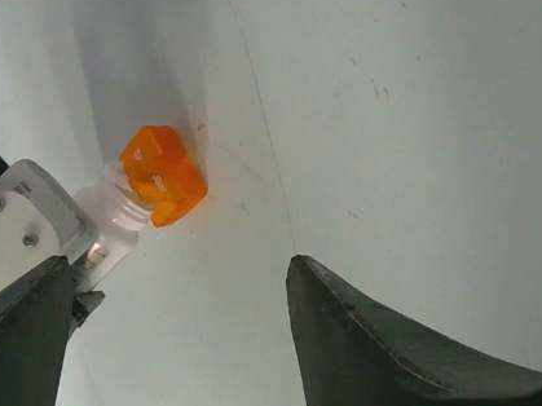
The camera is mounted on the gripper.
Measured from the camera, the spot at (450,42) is 24 cm away.
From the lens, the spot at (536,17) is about 23 cm away.
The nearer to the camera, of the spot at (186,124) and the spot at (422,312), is the spot at (422,312).
